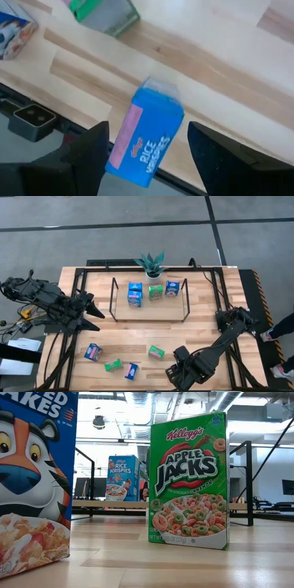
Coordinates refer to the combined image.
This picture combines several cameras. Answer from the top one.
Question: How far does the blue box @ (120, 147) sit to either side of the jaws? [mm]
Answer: left by 20 millimetres

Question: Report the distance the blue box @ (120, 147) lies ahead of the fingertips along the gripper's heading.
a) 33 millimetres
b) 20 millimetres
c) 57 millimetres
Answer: b) 20 millimetres

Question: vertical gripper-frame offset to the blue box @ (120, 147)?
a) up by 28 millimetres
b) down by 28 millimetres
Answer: b) down by 28 millimetres

